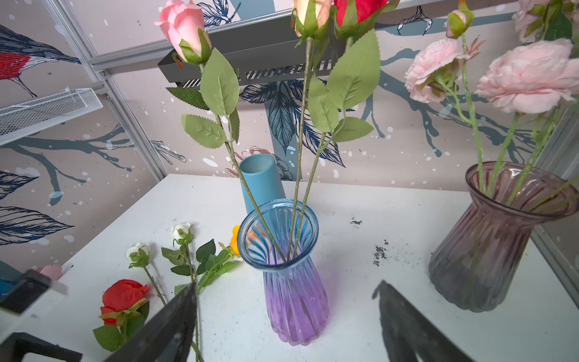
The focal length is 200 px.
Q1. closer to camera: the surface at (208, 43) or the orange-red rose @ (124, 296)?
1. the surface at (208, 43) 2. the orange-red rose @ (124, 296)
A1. 1

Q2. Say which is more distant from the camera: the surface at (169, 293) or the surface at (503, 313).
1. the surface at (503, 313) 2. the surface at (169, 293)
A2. 2

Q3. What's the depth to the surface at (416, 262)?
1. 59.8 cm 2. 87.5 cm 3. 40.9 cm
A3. 3

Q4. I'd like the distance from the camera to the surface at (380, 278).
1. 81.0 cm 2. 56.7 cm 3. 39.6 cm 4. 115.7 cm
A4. 3

